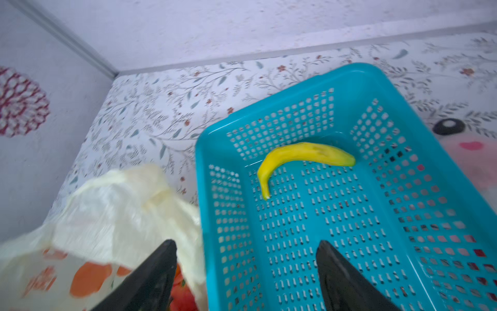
Prompt: Swiping the banana at (301, 156) toward the gripper: left or right, from the camera's view?
Response: left

Prompt: Suppose the turquoise basket at (349, 67) gets bumped rightward in the photo. Does that move it toward the centre?
Response: no

